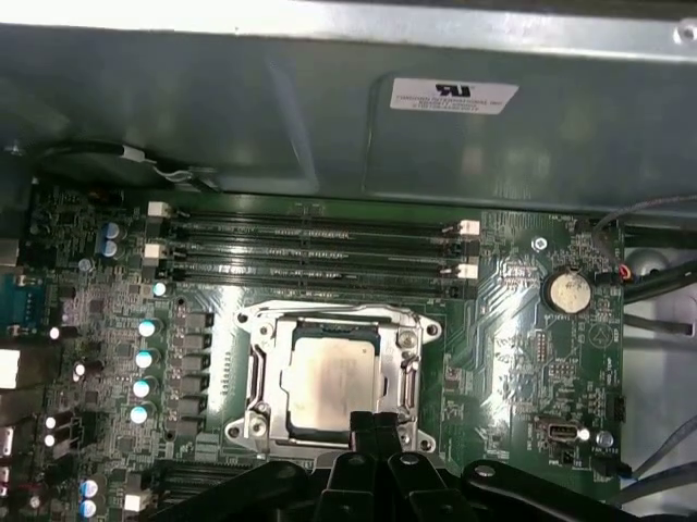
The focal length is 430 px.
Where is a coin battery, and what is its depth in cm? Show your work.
Location: (563, 289)
Opposite edges: (544, 280), (590, 303)
Apparent size = √((590 − 544)² + (303 − 280)²) = 51 px
Real size ≈ 2.4 cm
Distance from the camera = focal length × real size / apparent size = 430 × 2.4 / 51 = 20.2 cm
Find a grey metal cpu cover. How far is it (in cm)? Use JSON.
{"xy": [405, 327], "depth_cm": 20.9}
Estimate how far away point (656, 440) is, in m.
0.223
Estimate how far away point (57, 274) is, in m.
0.217
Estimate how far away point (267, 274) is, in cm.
21.6
